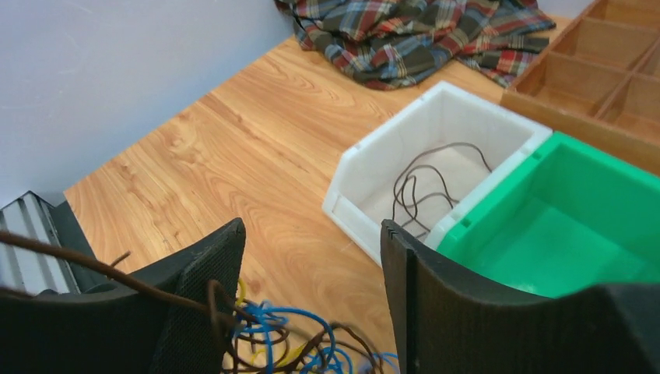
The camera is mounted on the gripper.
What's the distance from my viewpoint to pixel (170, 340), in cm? 8 centimetres.
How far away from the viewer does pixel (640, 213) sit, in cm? 26 centimetres.
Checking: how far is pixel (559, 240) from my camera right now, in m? 0.30 metres.
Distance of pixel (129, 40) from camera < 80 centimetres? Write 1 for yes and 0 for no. 1
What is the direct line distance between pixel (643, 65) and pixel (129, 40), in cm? 67 centimetres.
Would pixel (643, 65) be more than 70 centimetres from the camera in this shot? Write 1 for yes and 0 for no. 0
